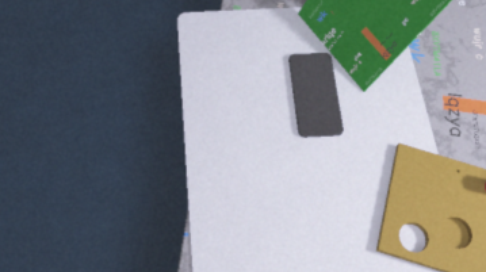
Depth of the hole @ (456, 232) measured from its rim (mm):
11 mm
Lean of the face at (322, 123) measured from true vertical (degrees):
90°
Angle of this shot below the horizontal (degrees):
67°
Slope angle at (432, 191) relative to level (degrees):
0°
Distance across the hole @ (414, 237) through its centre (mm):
40 mm
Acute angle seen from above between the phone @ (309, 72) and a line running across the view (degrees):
86°
